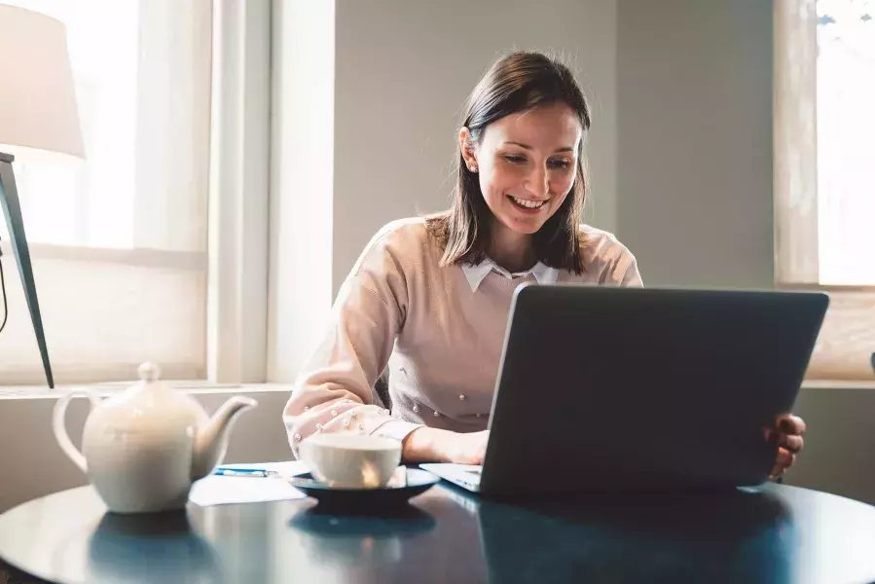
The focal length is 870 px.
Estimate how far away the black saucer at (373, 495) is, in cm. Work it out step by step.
Opposite edges: (293, 487), (438, 478)
Real span parallel to the image plane ≈ 15.2 cm
Span in pixels = √((438 - 293)² + (487 - 478)²) = 145 px
Distance = focal length · real span / span in pixels = 870 · 15.2 / 145 = 91.2 cm
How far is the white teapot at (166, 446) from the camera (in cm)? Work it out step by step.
Opposite edges: (54, 404), (256, 404)
Real span parallel to the image plane ≈ 20.3 cm
Span in pixels = 256 - 54 = 202 px
Distance = focal length · real span / span in pixels = 870 · 20.3 / 202 = 87.4 cm
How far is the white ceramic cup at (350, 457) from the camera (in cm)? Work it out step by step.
Opposite edges: (300, 459), (400, 459)
Real span parallel to the image plane ≈ 10.7 cm
Span in pixels = 400 - 300 = 100 px
Distance = focal length · real span / span in pixels = 870 · 10.7 / 100 = 93.1 cm
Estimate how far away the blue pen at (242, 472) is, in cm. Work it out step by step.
Opposite edges: (214, 470), (279, 473)
Real span parallel to the image plane ≈ 8.4 cm
Span in pixels = √((279 - 214)² + (473 - 470)²) = 65 px
Distance = focal length · real span / span in pixels = 870 · 8.4 / 65 = 112.4 cm
